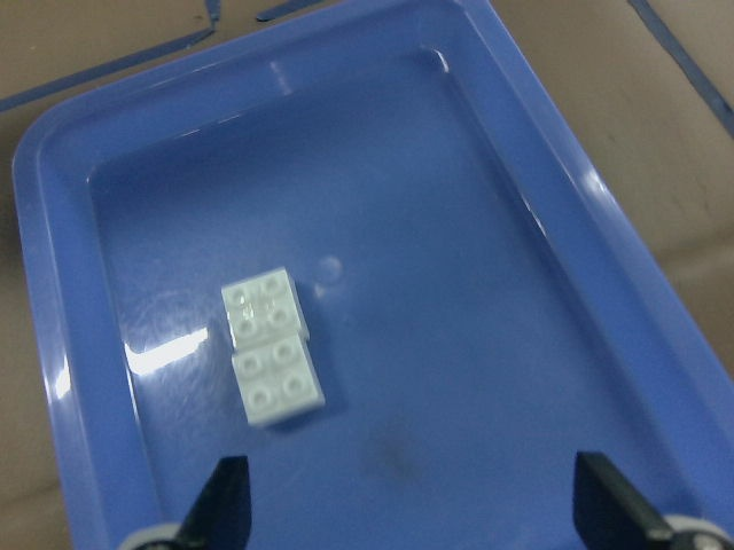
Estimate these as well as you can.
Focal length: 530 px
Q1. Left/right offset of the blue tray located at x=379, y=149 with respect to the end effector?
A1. Left by 7 millimeters

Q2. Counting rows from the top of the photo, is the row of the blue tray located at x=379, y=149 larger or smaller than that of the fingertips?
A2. Smaller

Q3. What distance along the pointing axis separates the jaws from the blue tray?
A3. Approximately 148 millimeters

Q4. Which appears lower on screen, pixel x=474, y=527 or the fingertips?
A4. Pixel x=474, y=527

